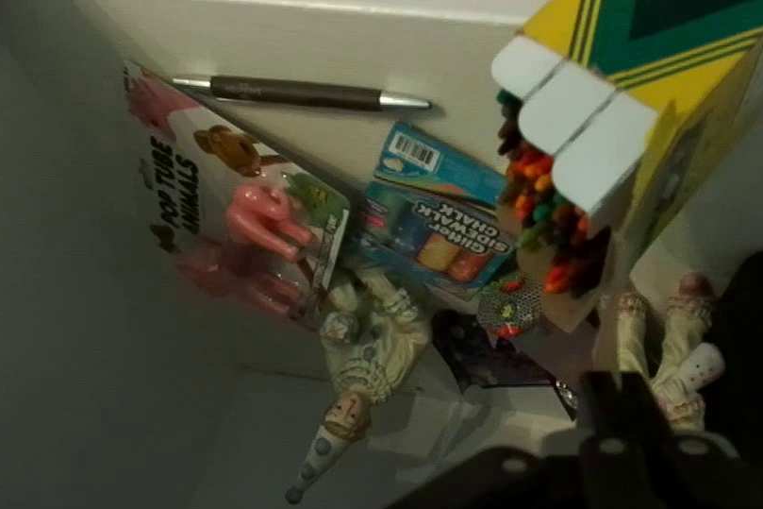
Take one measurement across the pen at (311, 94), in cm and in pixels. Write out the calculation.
True size ≈ 13.9 cm
Edges: (171, 82), (431, 105)
Size in pixels = √((431 − 171)² + (105 − 82)²) = 261 px
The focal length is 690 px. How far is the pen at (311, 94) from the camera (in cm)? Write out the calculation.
Depth = focal length × true size / size in pixels = 690 × 13.9 / 261 = 36.7 cm
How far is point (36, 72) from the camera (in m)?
0.380
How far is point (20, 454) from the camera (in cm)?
43.0
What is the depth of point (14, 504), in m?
0.433
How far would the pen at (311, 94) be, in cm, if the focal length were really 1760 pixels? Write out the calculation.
Depth = focal length × true size / size in pixels = 1760 × 13.9 / 261 = 93.7 cm
